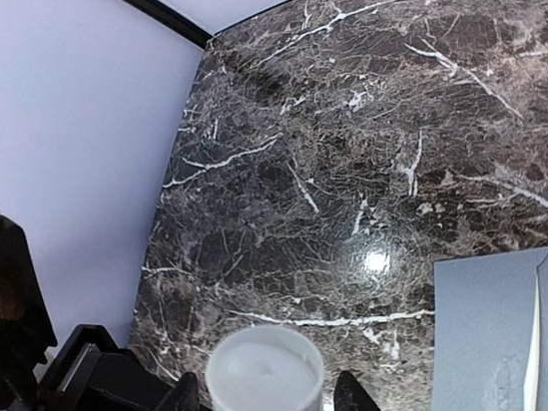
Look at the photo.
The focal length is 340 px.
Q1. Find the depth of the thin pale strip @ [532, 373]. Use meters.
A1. 0.191 meters

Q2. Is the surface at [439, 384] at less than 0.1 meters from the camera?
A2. no

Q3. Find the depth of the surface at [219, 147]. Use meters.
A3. 0.544 meters

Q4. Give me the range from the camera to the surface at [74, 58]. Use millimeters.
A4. 527 millimeters

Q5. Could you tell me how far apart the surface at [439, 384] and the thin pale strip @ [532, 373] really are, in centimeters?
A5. 8.2 centimeters

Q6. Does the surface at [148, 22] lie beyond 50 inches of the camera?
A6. no

